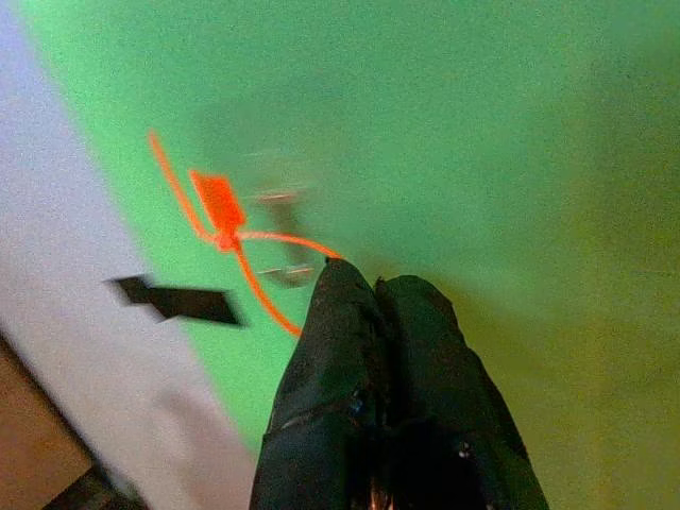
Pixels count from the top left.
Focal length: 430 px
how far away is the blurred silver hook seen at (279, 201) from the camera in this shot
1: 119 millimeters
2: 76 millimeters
1
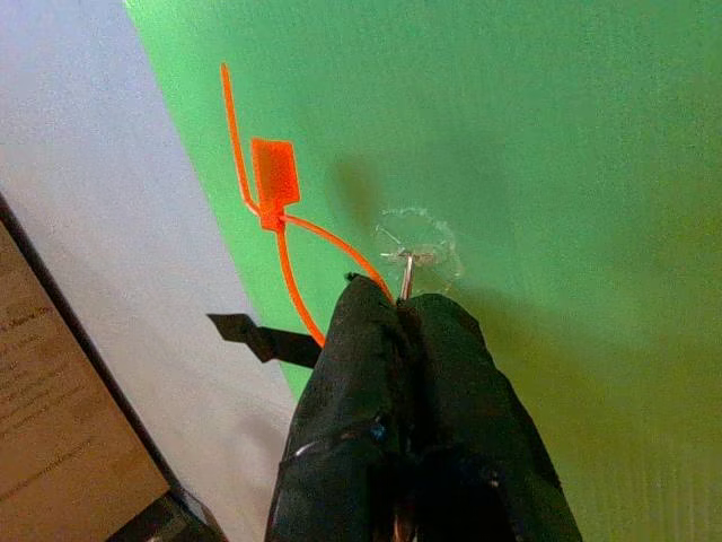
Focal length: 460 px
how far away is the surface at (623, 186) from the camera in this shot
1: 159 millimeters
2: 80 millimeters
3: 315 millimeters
2
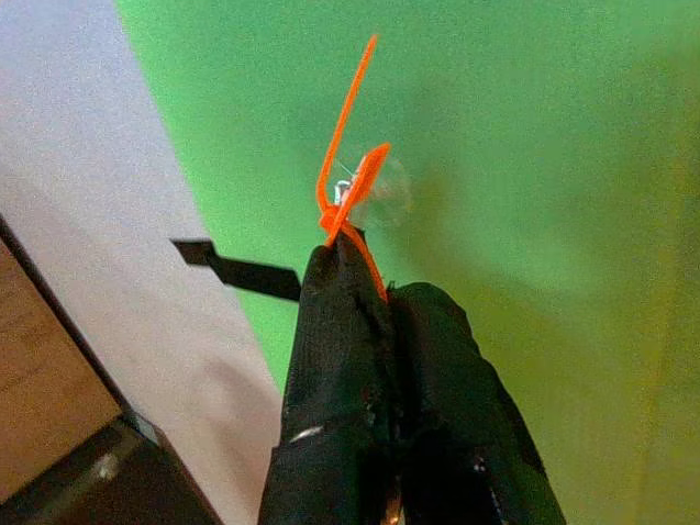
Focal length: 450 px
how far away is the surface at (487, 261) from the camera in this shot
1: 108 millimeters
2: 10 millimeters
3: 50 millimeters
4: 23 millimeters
1
